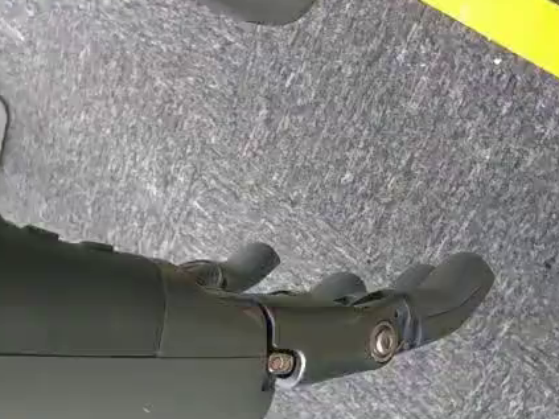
depth reading for the point at (276, 156):
108cm.
the point at (72, 60) distance from lens:
146cm.
the point at (20, 97) z-depth:
163cm.
distance from camera to the point at (287, 126):
106cm.
distance camera to the point at (81, 213):
151cm.
